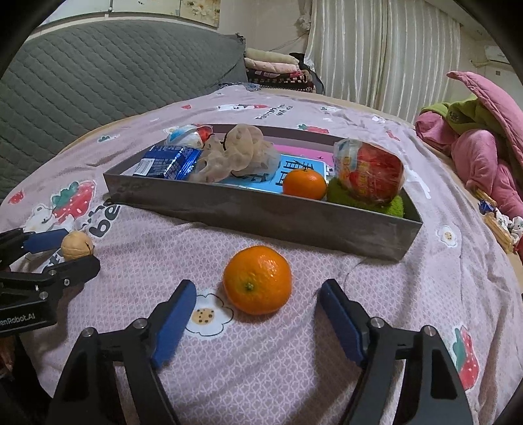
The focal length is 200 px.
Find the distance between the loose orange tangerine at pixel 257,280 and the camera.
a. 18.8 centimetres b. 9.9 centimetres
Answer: b.
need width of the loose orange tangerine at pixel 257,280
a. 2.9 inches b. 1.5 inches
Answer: b.
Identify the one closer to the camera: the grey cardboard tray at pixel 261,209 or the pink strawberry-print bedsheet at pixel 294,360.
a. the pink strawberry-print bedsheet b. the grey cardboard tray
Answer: a.
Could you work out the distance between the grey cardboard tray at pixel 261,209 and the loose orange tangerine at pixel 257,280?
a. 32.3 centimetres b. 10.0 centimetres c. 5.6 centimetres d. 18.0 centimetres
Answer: c.
